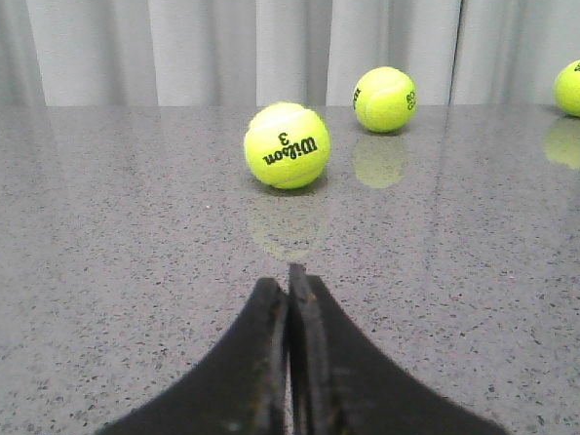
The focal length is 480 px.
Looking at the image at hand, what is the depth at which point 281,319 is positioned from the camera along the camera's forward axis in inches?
4.09

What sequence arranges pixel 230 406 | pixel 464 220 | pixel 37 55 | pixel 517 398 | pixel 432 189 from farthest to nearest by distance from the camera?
pixel 37 55 → pixel 432 189 → pixel 464 220 → pixel 517 398 → pixel 230 406

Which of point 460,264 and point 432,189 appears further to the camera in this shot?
point 432,189

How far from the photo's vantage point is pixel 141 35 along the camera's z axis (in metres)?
0.609

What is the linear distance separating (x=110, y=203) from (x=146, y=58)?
0.318m

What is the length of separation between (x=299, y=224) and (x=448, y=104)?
0.392 m

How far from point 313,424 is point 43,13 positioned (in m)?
0.660

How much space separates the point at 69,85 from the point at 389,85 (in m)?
0.425

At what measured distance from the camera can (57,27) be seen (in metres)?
0.597

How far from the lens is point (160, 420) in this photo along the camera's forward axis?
61 millimetres

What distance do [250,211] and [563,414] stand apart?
0.230m

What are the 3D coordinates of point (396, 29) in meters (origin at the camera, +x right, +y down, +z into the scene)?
(0.137, -0.242, 0.612)

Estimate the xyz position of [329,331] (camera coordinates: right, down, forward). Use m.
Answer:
(0.007, 0.021, 0.091)

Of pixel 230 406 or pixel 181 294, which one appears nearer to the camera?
pixel 230 406

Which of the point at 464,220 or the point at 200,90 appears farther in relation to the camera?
the point at 200,90

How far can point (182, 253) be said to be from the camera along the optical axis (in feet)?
1.000

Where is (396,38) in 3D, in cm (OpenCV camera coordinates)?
(13.8, -23.3, 61.7)

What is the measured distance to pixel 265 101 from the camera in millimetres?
636

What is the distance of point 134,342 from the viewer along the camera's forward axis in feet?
0.760

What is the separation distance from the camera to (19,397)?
20.4 centimetres

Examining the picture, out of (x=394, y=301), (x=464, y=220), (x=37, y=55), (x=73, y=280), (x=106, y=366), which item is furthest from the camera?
(x=37, y=55)

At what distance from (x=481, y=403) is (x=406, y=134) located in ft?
1.212

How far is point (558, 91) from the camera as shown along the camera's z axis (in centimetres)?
56.2
